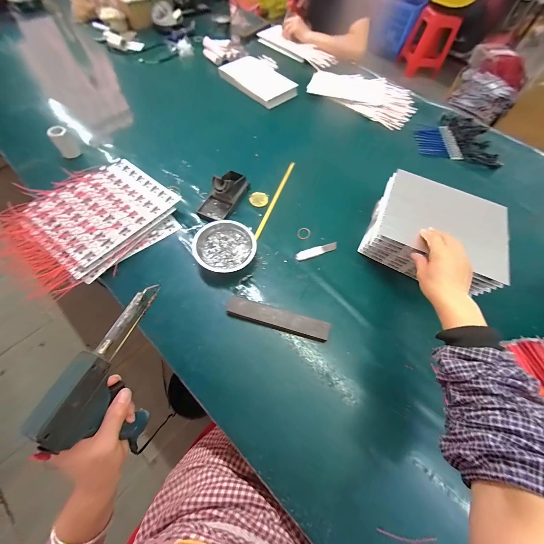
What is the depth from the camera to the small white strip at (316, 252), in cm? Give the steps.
Opposite edges: (295, 258), (337, 245)
Actual size across the view ≈ 10.2 cm
Size in the image = √((337 - 295)² + (258 - 245)²) = 44 px
Focal length ≈ 240 px
Depth = focal length × actual size / size in the image = 240 × 10.2 / 44 = 55.6 cm
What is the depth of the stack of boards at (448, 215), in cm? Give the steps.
Opposite edges: (371, 214), (509, 264)
Actual size across the view ≈ 31.9 cm
Size in the image = √((509 - 371)² + (264 - 214)²) = 147 px
Depth = focal length × actual size / size in the image = 240 × 31.9 / 147 = 52.1 cm
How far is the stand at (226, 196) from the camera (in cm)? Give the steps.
Opposite edges: (232, 170), (209, 221)
Actual size across the view ≈ 13.7 cm
Size in the image = √((232 - 209)² + (221 - 170)²) = 56 px
Depth = focal length × actual size / size in the image = 240 × 13.7 / 56 = 58.7 cm
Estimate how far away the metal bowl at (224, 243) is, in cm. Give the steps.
Opposite edges: (191, 246), (257, 246)
Actual size across the view ≈ 14.5 cm
Size in the image = 257 - 191 = 66 px
Depth = focal length × actual size / size in the image = 240 × 14.5 / 66 = 52.7 cm
